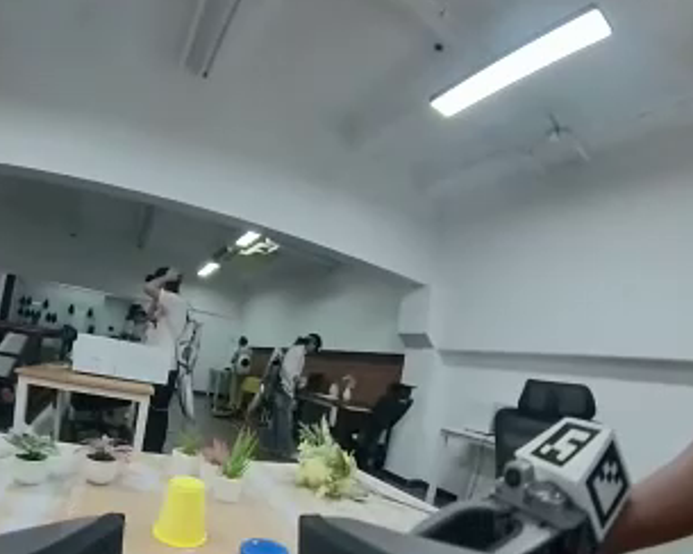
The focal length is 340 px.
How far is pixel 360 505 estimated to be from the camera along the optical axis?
0.622 m

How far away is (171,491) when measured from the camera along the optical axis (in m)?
0.328

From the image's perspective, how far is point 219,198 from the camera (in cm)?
264.3

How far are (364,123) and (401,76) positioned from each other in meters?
0.666

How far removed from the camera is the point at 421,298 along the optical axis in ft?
12.957

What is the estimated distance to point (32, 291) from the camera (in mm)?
3880

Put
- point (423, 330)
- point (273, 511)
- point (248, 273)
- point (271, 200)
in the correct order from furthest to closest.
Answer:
point (248, 273), point (423, 330), point (271, 200), point (273, 511)

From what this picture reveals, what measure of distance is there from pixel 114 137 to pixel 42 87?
0.774m

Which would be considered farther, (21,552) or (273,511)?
(273,511)

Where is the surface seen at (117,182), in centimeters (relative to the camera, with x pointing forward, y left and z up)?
(215.2, 159.8, 78.3)

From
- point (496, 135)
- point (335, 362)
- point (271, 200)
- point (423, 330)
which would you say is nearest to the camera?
point (271, 200)

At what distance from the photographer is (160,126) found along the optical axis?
2.465m

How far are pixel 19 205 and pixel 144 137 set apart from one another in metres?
3.691

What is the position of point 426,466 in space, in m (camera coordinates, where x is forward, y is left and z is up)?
(3.310, -0.916, -1.852)

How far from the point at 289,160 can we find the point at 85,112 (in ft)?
5.851

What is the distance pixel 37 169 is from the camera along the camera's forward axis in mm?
1799

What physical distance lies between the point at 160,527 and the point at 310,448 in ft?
1.382

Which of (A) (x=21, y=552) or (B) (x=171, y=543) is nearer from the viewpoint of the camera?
(A) (x=21, y=552)

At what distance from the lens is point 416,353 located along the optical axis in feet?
12.882

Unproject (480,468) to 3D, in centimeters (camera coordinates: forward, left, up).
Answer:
(289.6, -130.3, -161.2)

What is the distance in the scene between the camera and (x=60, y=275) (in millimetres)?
4045

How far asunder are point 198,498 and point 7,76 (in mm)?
3372
